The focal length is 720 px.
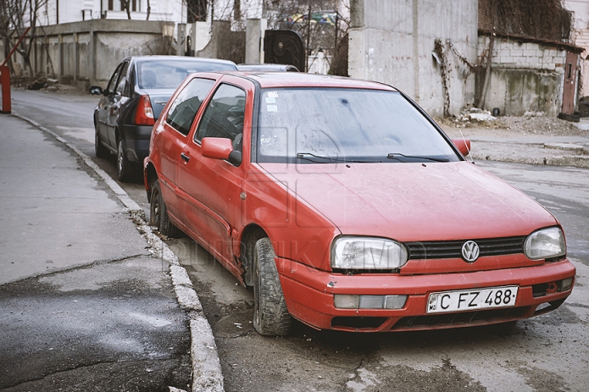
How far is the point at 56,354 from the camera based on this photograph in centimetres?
375

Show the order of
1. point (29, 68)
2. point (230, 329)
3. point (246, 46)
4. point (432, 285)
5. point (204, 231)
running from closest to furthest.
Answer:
1. point (432, 285)
2. point (230, 329)
3. point (204, 231)
4. point (246, 46)
5. point (29, 68)

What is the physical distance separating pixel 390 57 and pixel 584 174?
8012mm

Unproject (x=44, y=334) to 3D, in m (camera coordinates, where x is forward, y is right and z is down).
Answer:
(4.04, -1.41, 0.78)

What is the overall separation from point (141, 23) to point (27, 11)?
27061mm

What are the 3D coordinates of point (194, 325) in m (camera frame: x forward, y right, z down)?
(4.16, -0.58, 0.75)

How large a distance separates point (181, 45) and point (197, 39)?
205 centimetres

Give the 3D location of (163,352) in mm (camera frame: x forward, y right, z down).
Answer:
(3823, -696, 836)

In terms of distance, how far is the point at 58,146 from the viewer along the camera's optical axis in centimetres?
1266

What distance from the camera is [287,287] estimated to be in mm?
3872

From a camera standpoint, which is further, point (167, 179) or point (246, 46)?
point (246, 46)

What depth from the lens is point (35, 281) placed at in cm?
502

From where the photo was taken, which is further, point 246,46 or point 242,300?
point 246,46

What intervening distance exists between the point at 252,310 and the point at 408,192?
4.44 feet

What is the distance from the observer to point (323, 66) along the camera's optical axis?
28.7 metres

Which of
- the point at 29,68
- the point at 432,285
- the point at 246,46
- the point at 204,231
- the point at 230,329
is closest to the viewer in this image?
the point at 432,285

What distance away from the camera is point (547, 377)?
3732 mm

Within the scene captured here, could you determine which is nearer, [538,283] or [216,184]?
[538,283]

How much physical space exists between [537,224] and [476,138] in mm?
14970

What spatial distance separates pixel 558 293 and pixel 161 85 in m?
6.60

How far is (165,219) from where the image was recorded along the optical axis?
6428 millimetres

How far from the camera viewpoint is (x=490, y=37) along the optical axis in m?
24.1

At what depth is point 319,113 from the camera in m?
4.87
